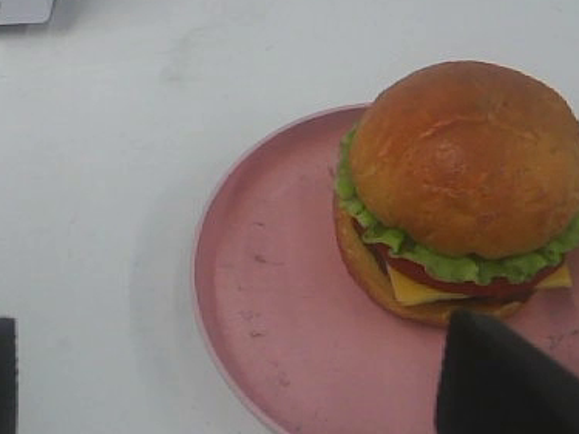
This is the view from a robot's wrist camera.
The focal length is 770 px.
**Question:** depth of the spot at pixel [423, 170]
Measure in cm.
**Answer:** That's 33.6cm.

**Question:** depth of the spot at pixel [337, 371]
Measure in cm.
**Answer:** That's 37.6cm.

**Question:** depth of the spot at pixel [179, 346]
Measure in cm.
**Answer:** That's 38.4cm.

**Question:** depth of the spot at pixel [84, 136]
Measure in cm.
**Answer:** That's 45.9cm.

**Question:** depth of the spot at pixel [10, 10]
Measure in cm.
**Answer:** That's 47.8cm.

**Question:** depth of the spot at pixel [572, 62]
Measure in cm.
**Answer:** That's 50.8cm.

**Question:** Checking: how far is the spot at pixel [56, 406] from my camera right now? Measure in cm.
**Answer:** I'd say 36.5cm.

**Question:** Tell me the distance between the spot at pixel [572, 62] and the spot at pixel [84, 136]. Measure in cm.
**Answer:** Just about 31.3cm.

